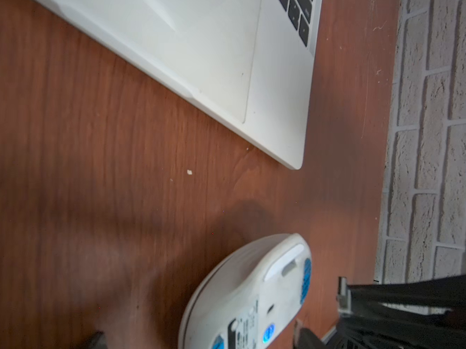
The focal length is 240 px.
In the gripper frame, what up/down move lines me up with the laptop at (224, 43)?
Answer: 0.103 m up.
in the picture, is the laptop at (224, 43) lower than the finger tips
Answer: No.
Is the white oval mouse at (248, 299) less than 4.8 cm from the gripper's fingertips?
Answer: Yes.
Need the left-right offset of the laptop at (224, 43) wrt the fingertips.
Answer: 0.011 m to the right.
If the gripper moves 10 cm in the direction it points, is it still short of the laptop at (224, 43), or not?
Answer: No.
